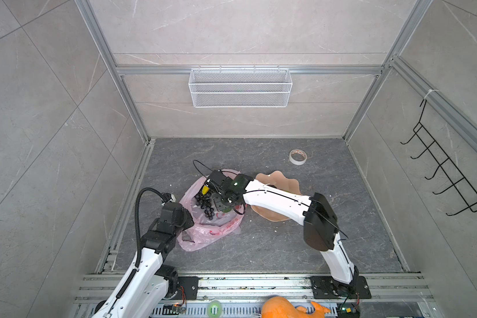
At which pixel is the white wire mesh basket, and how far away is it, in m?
(208, 92), 0.894 m
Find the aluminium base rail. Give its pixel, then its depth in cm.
(91, 289), 76.3 cm
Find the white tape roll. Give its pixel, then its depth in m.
(291, 161), 1.108 m
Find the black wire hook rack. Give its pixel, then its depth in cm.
(428, 141), 75.1 cm
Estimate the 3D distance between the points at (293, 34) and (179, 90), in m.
0.56
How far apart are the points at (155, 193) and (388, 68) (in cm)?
107.9
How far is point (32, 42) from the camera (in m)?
0.57
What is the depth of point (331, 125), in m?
1.20
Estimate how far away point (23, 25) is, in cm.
55.4
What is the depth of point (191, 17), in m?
0.78
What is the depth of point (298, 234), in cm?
88.0
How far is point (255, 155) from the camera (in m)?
1.15
